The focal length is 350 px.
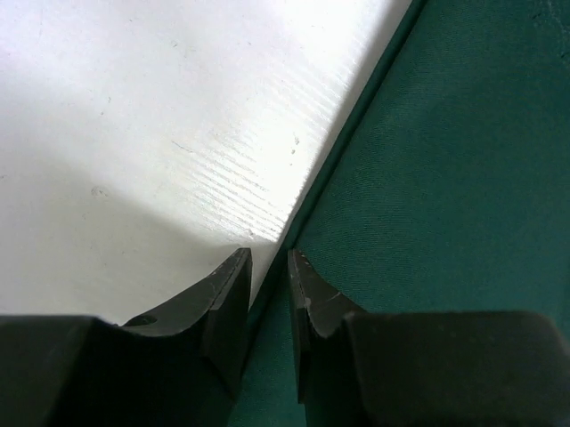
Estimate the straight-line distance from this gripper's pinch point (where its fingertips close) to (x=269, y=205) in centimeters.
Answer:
2.3

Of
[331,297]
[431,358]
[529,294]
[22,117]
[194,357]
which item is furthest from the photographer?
[529,294]

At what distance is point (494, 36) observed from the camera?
0.158 metres

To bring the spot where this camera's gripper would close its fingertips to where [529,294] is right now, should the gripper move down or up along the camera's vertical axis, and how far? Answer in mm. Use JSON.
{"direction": "down", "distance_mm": 26}

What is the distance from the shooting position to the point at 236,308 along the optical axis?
0.111 m

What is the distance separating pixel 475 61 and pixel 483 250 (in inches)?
3.58

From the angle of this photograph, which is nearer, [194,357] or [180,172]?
[194,357]

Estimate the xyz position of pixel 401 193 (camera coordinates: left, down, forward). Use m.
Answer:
(-0.053, -0.012, 0.161)

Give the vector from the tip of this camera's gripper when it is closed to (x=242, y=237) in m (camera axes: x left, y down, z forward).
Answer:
(0.014, -0.008, 0.003)

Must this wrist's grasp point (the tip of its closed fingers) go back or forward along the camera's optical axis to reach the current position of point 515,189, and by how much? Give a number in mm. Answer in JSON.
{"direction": "forward", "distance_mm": 24}

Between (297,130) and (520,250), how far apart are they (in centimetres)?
13.3

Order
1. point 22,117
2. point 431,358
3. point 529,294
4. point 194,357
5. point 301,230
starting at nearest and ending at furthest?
1. point 431,358
2. point 194,357
3. point 22,117
4. point 301,230
5. point 529,294

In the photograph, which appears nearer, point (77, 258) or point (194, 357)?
point (194, 357)

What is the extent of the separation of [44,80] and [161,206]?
60mm

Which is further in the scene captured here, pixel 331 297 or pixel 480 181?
pixel 480 181

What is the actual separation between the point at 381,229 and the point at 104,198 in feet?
0.388

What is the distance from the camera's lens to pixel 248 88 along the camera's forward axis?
0.147 meters

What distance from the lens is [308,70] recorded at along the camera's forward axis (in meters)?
0.156

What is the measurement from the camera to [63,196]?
12.8cm

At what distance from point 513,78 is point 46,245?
0.212 m

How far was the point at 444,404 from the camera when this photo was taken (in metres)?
0.029

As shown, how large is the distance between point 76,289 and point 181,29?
4.30 inches

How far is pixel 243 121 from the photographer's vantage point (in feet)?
0.486

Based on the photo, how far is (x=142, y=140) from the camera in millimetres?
135

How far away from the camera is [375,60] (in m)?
0.166

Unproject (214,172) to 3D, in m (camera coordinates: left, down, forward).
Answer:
(0.031, -0.019, 0.146)

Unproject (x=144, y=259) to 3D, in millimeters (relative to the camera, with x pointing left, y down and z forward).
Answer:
(58, 16, 140)
